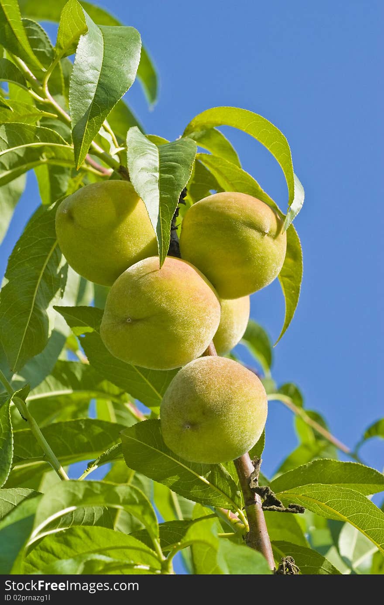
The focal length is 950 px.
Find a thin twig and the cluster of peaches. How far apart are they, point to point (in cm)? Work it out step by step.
Thin twig: pixel (250, 500), depth ≈ 47.3 cm
Cluster of peaches: pixel (182, 303), depth ≈ 46.9 cm
Gap across the image ≈ 10.3 cm
Depth gap = 47.3 − 46.9 = 0.4 cm
Total distance = √(gap across the image² + depth gap²) = √(10.3² + 0.4²) = 10.3 cm
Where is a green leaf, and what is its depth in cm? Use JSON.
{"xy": [293, 244], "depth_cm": 56.5}
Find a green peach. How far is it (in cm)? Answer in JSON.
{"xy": [159, 314], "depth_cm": 46.5}
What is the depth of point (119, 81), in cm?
47.6
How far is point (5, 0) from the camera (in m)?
0.55
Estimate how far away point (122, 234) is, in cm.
49.9
